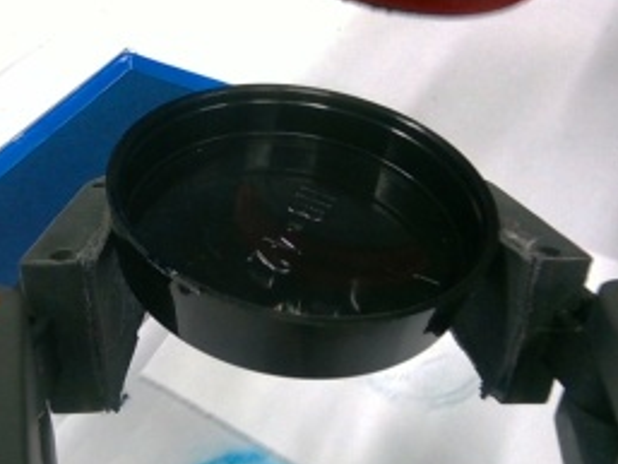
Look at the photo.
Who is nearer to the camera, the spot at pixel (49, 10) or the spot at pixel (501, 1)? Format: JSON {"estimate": "spot at pixel (501, 1)"}
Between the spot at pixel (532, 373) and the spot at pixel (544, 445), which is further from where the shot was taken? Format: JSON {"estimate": "spot at pixel (544, 445)"}
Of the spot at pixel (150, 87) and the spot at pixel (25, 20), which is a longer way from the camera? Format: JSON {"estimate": "spot at pixel (25, 20)"}
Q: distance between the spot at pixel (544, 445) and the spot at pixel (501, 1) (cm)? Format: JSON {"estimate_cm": 11.2}
